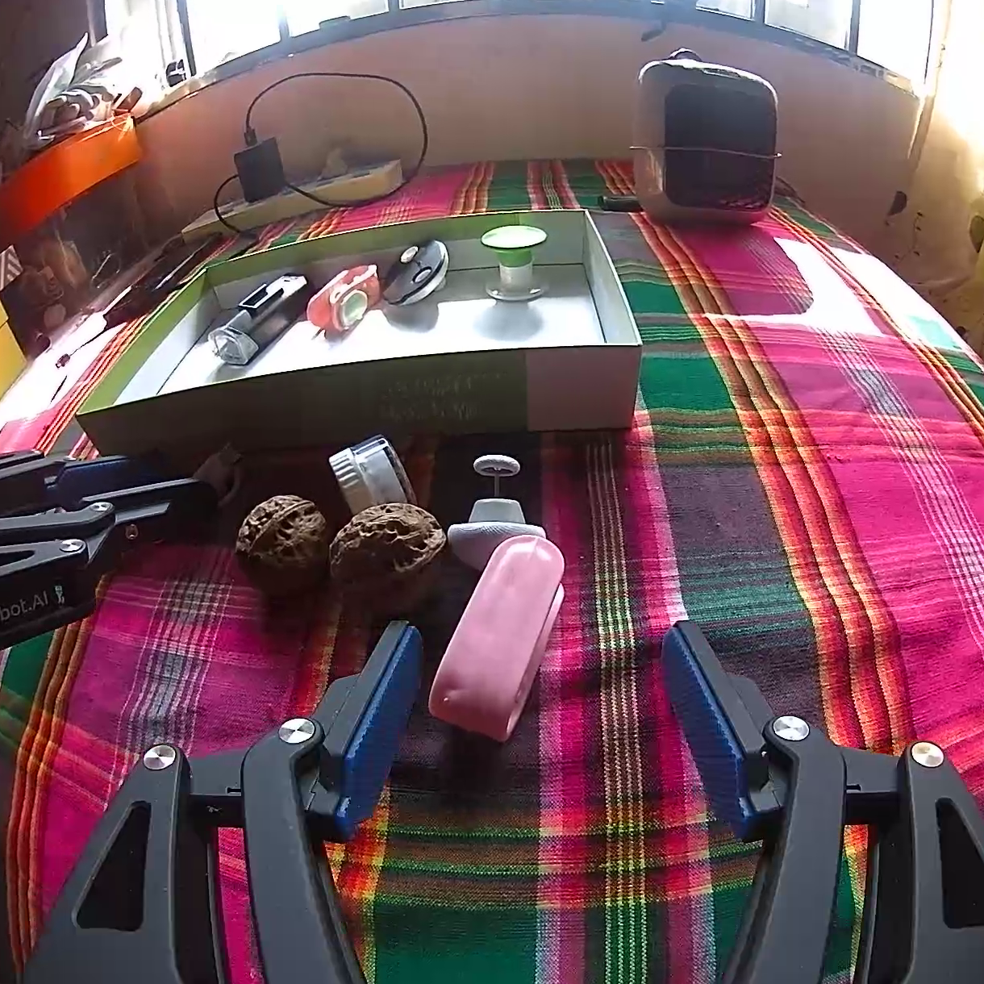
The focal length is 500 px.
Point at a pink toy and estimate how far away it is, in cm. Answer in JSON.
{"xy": [485, 677], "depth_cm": 10.0}
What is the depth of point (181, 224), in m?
0.476
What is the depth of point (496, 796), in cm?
10.3
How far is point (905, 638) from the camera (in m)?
0.117
